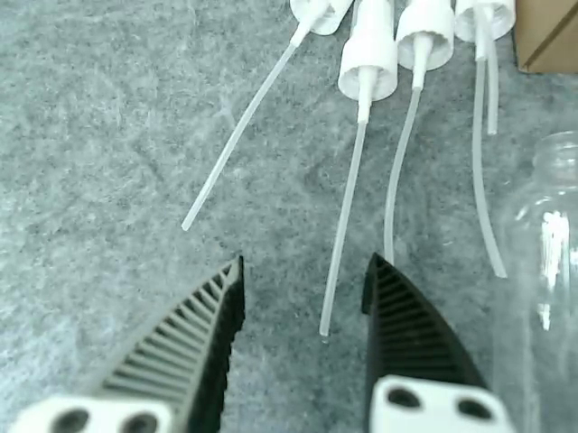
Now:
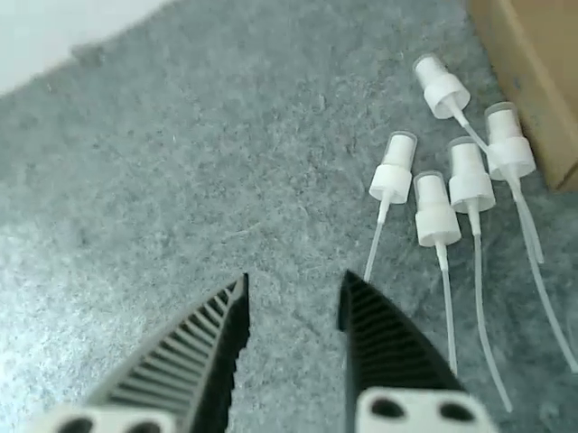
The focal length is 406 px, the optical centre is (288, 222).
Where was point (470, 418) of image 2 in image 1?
on the gripper
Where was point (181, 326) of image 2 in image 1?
on the gripper
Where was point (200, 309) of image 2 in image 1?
on the gripper
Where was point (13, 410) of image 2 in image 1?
out of view
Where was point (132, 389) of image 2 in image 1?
on the gripper
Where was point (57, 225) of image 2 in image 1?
out of view
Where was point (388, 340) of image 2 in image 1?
on the gripper
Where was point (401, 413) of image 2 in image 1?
on the gripper
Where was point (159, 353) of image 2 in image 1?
on the gripper
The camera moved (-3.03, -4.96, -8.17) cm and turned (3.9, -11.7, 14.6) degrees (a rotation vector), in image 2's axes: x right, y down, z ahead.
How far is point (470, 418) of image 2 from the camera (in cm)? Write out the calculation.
Same point in image 1: it moves with the camera, so can't triangulate
Estimated depth ≈ 7.3 cm
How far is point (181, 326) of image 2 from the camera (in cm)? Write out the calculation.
Same point in image 1: it moves with the camera, so can't triangulate
Estimated depth ≈ 10.2 cm
